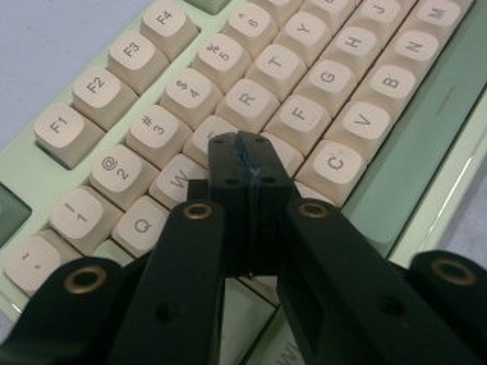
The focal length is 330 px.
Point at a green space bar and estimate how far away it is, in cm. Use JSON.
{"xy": [379, 207], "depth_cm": 10.0}
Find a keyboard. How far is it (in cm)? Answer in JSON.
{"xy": [361, 79], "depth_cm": 12.3}
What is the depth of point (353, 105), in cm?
11.3
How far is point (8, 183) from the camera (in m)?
0.116
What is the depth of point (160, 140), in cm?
11.1
